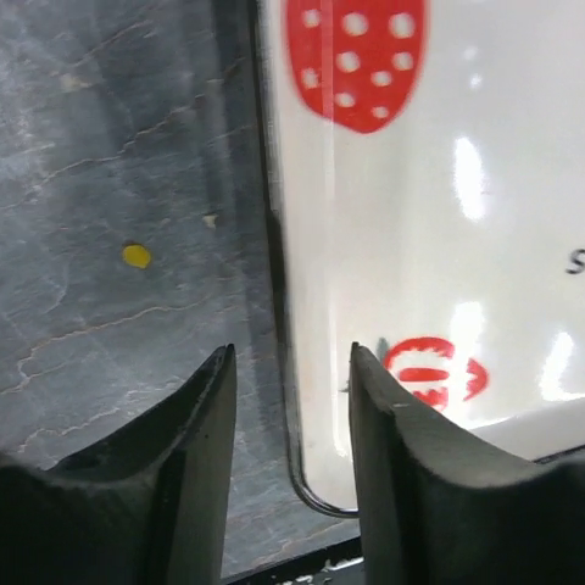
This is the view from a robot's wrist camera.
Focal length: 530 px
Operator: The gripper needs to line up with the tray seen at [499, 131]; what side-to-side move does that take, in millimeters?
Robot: Looks like 66 mm right.
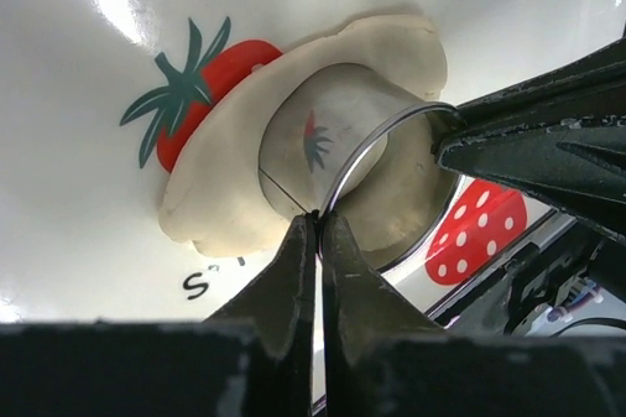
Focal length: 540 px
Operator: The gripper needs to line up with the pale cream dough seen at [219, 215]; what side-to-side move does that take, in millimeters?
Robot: Looks like 30 mm left.
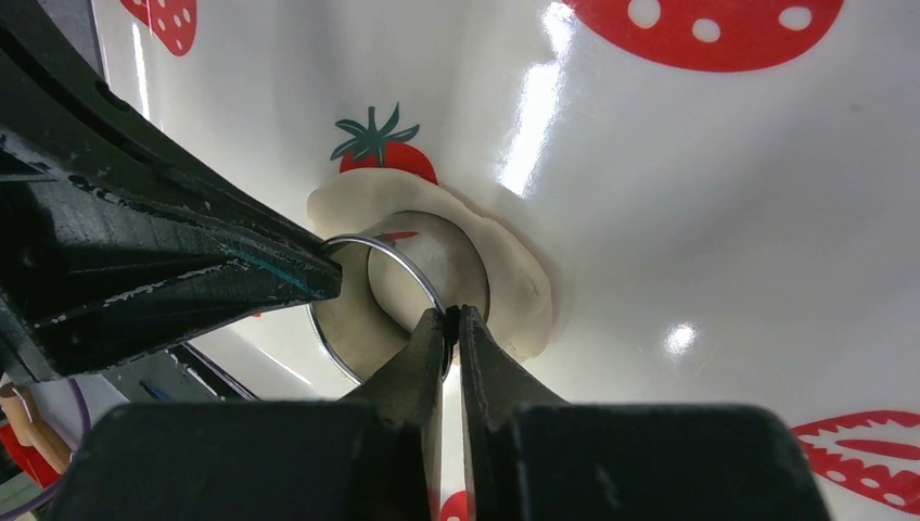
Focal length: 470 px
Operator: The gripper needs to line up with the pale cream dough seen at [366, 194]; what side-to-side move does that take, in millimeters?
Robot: Looks like 33 mm left.
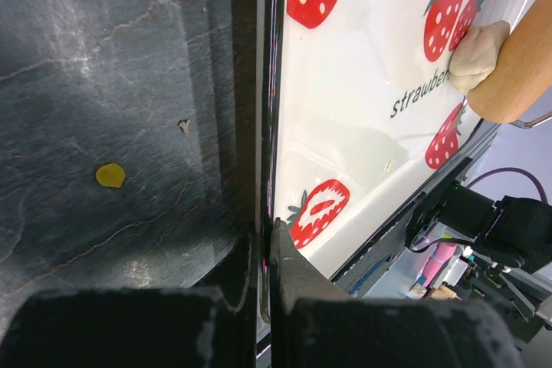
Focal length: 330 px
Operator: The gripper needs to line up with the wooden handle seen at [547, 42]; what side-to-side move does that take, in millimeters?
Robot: Looks like 173 mm right.
